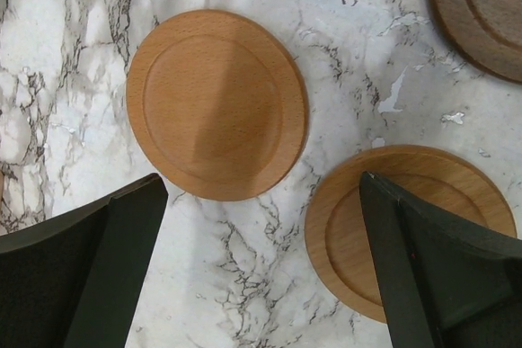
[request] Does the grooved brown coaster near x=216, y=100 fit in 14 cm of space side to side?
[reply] Yes
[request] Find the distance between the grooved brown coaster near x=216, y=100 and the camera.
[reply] Maybe 16.0 cm.
